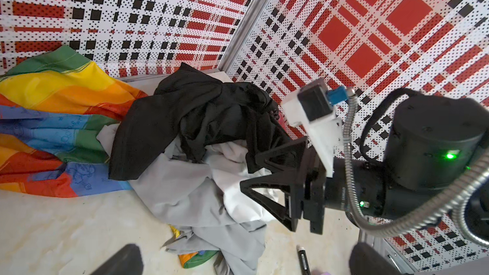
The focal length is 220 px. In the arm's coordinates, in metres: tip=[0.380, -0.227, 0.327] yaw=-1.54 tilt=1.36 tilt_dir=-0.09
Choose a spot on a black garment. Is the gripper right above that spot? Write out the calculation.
Black garment: at (199, 107)
Spot straight below the gripper: below the image
Error right in the image ≈ -0.009 m
Error up in the image ≈ 0.303 m
Image right, in the arm's axes = (cos(yaw), sin(yaw)) = (cos(-1.54), sin(-1.54)) = (0.031, -1.000)
Image up, in the arm's axes = (-sin(yaw), cos(yaw)) = (1.000, 0.031)
Move = error right × image right + error up × image up = -0.009 × (0.031, -1.000) + 0.303 × (1.000, 0.031) = (0.303, 0.018) m
Target = tip + move = (0.380, -0.227) + (0.303, 0.018) = (0.683, -0.209) m
Length of the move = √(0.303² + 0.018²) = 0.304 m
Lined up (within 0.02 m)? 0.304 ≥ 0.02, so no
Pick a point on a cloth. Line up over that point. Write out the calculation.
Cloth: at (15, 126)
Spot straight below the gripper: below the image
Error right in the image ≈ -0.256 m
Error up in the image ≈ 0.226 m
Image right, in the arm's axes = (cos(yaw), sin(yaw)) = (cos(-1.54), sin(-1.54)) = (0.031, -1.000)
Image up, in the arm's axes = (-sin(yaw), cos(yaw)) = (1.000, 0.031)
Move = error right × image right + error up × image up = -0.256 × (0.031, -1.000) + 0.226 × (1.000, 0.031) = (0.218, 0.263) m
Target = tip + move = (0.380, -0.227) + (0.218, 0.263) = (0.598, 0.036) m
Length of the move = √(0.218² + 0.263²) = 0.342 m
Lined up before the move (within 0.02 m)? 0.342 ≥ 0.02, so no
